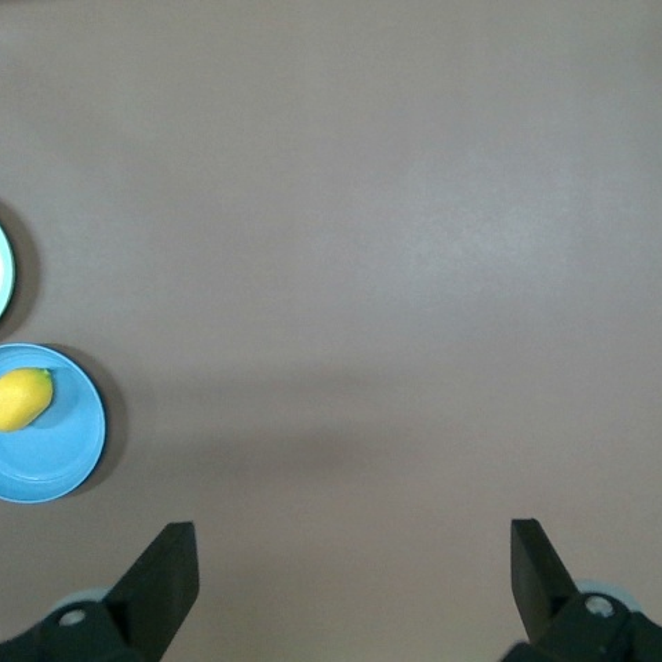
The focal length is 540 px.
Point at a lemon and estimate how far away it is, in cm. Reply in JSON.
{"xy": [18, 396], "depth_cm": 61.4}
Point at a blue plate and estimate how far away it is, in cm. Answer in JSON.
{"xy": [36, 462], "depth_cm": 67.1}
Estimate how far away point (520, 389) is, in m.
0.656
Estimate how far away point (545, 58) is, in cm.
62.0
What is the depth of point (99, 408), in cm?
64.9
